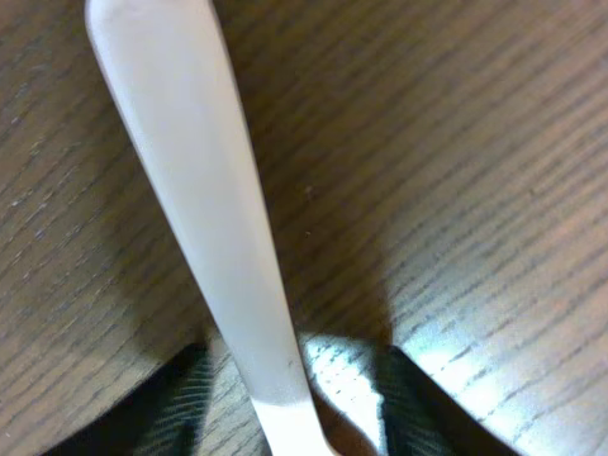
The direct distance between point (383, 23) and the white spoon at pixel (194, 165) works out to 1.7 in.
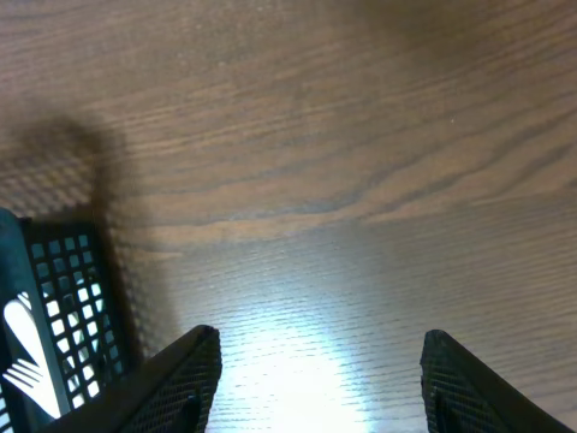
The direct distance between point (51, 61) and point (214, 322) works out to 9.5 in.
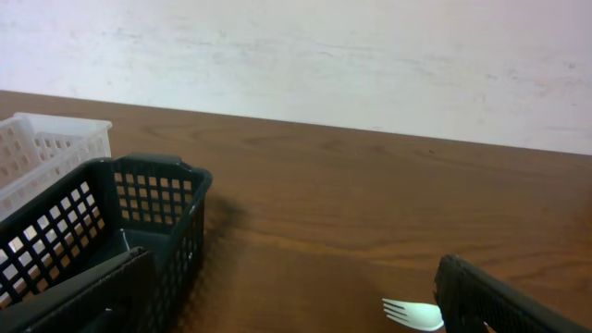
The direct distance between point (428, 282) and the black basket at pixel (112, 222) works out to 13.2 in.
